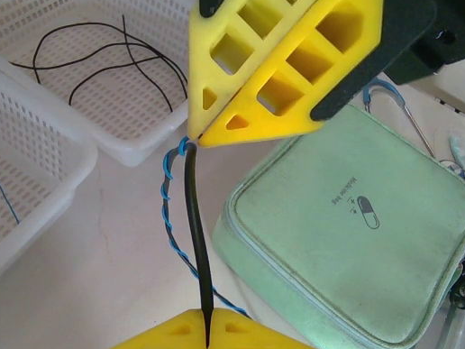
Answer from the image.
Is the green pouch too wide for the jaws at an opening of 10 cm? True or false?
true
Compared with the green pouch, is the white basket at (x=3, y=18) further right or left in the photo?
left
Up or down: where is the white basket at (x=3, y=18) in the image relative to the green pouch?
up
